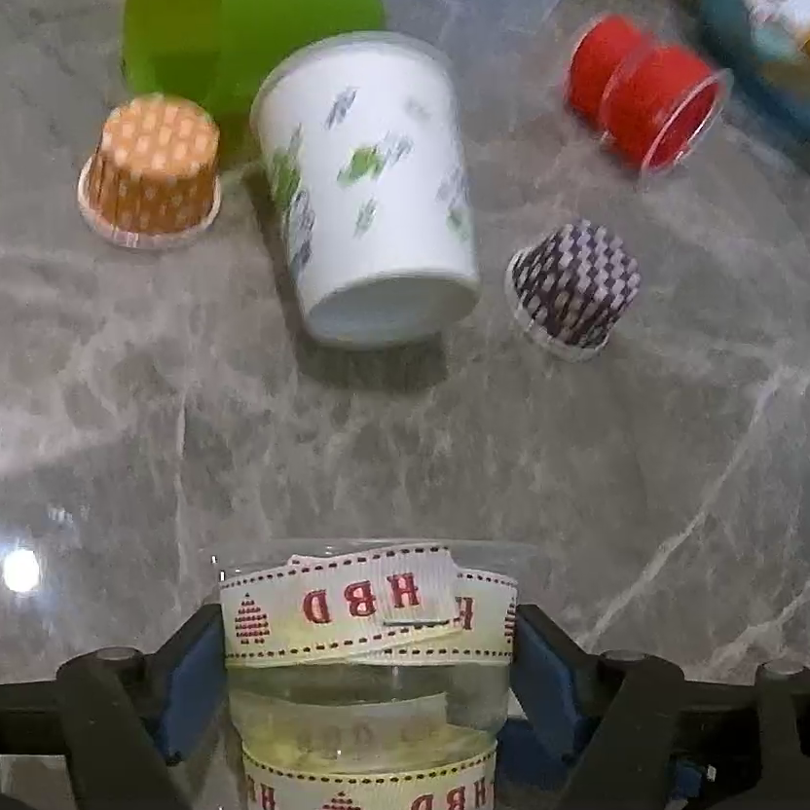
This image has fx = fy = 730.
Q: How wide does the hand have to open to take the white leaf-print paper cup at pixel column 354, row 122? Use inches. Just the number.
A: 2.3
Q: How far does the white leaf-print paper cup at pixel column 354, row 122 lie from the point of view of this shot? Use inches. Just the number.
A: 7.7
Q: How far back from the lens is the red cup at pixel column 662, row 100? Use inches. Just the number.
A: 11.9
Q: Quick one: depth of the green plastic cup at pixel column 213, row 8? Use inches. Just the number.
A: 7.8
